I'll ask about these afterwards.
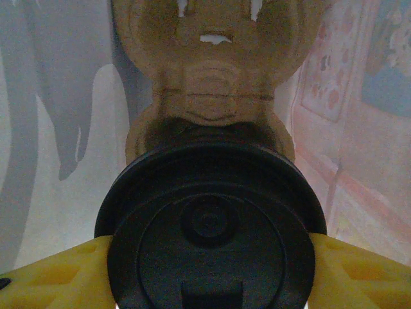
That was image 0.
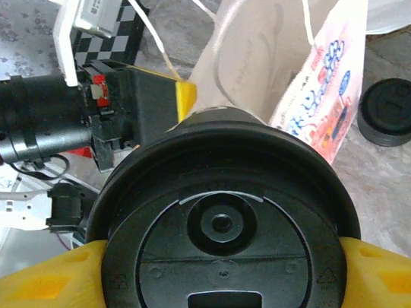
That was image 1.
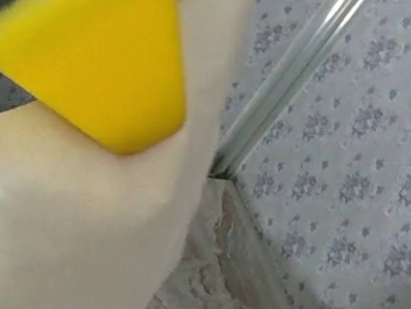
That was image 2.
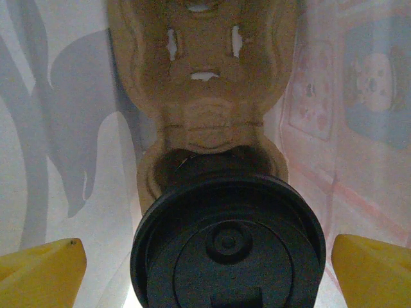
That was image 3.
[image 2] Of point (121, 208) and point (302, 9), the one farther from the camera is point (302, 9).
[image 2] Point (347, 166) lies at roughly 77 cm from the camera.
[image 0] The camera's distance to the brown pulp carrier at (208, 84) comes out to 9 cm.
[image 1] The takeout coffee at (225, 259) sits 8 cm from the camera.
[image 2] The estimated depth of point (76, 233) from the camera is 10 cm.
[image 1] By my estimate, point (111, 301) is 8 cm from the camera.
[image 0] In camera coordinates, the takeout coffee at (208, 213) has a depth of 8 cm.
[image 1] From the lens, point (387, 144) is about 44 cm away.
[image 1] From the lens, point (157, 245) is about 8 cm away.
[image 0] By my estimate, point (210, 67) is 9 cm from the camera.
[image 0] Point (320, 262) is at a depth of 8 cm.
